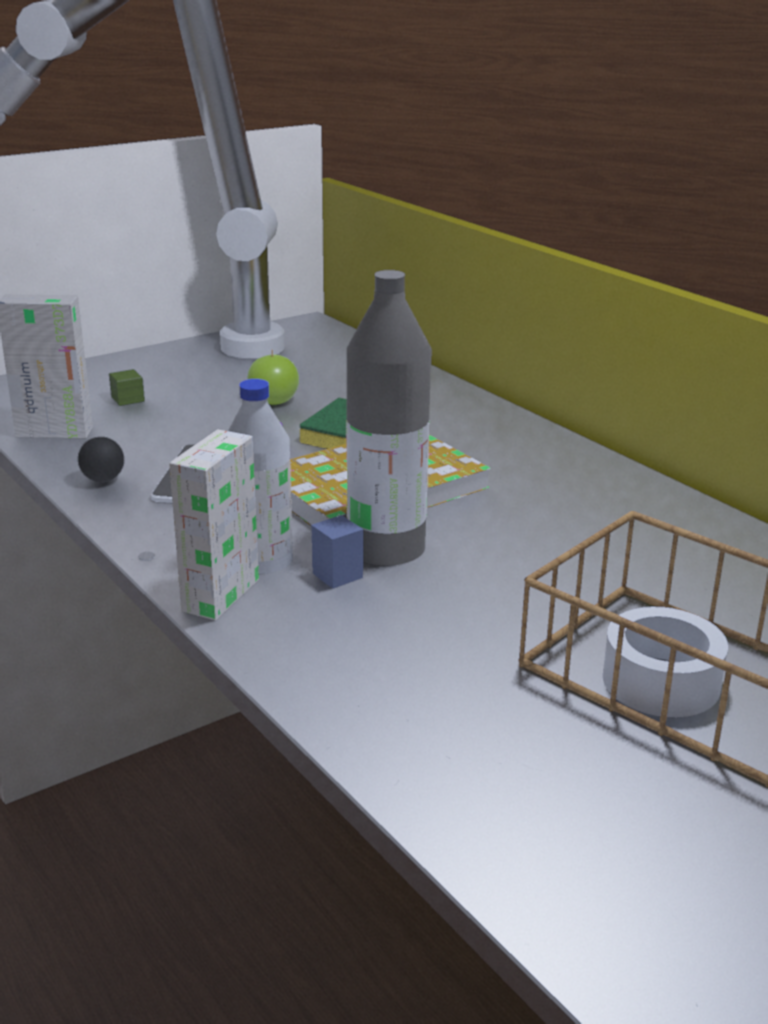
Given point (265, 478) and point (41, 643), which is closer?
point (265, 478)

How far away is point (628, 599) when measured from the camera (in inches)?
47.94

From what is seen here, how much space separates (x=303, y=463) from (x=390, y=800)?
0.591 meters

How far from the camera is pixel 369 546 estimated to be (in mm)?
1269

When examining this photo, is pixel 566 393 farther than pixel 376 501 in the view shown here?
Yes

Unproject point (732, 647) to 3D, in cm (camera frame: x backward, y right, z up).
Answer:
(-114.0, 34.0, -13.2)

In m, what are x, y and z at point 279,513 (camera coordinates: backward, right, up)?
(-1.234, -0.110, -0.002)

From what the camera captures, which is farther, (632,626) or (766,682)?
(632,626)

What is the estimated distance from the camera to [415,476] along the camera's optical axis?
123.9 cm

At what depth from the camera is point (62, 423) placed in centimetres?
156.0

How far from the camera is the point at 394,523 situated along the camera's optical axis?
125.2 cm

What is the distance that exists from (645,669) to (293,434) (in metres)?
0.707

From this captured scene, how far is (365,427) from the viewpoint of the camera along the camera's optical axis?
1208 millimetres

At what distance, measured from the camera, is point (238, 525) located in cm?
117.8

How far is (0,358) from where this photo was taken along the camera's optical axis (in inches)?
69.60

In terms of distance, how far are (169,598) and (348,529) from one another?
0.199 meters

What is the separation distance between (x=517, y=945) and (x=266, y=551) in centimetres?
55.2
